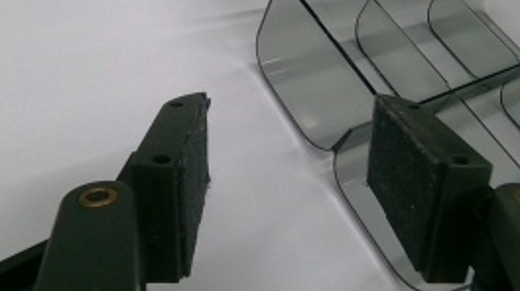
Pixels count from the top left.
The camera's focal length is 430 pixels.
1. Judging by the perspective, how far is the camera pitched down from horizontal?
54°
